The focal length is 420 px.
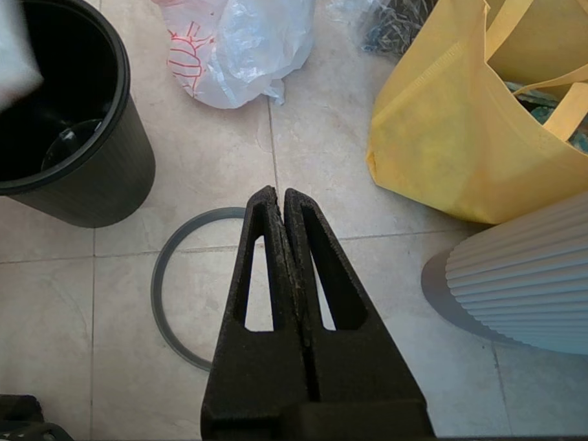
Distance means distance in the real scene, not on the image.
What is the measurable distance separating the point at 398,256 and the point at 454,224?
109 millimetres

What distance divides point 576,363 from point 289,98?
0.62 metres

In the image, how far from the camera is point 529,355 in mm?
675

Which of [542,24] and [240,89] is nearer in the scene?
[542,24]

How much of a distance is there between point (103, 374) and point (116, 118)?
387 mm

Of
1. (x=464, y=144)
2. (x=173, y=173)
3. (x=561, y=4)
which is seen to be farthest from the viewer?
(x=173, y=173)

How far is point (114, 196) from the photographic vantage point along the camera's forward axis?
53.8 centimetres

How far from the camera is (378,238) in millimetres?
685

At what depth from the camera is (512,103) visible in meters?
0.41

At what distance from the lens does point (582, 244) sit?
0.37 m

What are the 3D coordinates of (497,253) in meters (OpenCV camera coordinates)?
(0.224, 0.036, 0.486)

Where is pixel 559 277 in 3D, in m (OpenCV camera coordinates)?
(0.238, 0.051, 0.400)

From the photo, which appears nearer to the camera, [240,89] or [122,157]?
[122,157]

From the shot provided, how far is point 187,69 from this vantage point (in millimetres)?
635

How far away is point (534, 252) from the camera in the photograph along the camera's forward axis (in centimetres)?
42.7

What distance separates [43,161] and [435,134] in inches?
23.86

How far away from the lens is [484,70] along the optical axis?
0.41m

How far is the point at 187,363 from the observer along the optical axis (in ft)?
2.00

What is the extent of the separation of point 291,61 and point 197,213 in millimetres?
279

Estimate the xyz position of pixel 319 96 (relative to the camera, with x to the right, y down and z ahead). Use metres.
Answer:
(0.042, -0.215, 0.730)

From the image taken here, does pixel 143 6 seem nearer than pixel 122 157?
No

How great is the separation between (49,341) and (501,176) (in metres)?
0.65

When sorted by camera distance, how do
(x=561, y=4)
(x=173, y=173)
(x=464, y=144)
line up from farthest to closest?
(x=173, y=173)
(x=464, y=144)
(x=561, y=4)
